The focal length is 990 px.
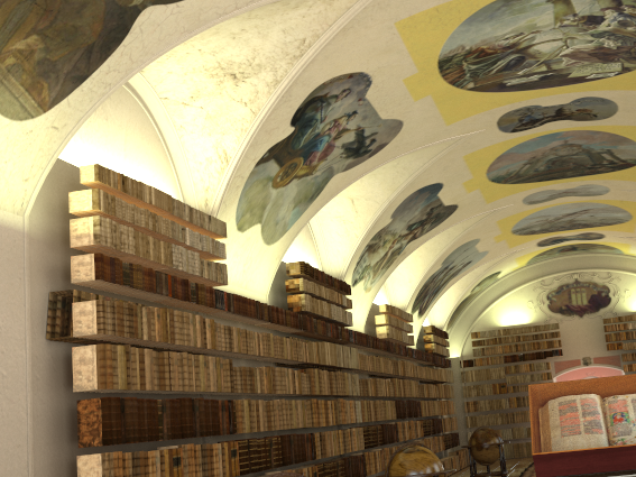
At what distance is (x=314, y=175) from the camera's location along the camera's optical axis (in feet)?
56.5

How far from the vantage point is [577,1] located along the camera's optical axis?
46.3ft

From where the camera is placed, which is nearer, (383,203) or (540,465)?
(540,465)

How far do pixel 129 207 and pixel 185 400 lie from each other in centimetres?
251

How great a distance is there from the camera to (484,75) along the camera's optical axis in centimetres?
1679

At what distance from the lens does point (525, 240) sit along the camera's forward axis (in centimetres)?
3339

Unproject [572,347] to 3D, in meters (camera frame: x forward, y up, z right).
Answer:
(37.74, -4.20, 9.81)

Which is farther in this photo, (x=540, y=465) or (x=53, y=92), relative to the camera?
(x=53, y=92)

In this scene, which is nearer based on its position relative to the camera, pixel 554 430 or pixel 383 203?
pixel 554 430

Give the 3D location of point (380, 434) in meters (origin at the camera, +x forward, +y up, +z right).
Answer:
(23.15, -4.55, 1.47)

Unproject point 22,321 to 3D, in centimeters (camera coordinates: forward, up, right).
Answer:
(1019, -82, -290)

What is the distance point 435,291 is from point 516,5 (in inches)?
744

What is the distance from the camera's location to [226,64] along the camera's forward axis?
44.4 ft

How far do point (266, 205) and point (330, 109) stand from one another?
2.02 metres

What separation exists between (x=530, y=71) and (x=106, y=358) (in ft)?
31.5

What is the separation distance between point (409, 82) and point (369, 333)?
1162 cm

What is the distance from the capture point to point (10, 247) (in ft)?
33.2

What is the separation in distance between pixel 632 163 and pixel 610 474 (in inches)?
674

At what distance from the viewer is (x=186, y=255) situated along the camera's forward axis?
13016 mm

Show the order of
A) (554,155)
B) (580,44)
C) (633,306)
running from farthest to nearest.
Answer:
(633,306) → (554,155) → (580,44)

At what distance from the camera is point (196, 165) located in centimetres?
1470

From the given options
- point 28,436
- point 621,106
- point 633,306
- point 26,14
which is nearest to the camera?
point 26,14

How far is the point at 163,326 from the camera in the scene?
11993 millimetres
